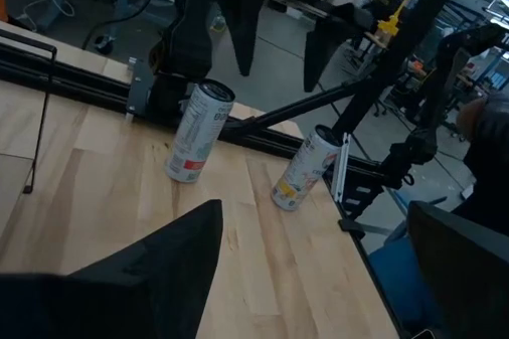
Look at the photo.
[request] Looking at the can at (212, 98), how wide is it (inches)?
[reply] 2.1 inches
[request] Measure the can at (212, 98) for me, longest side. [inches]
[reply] 6.5 inches
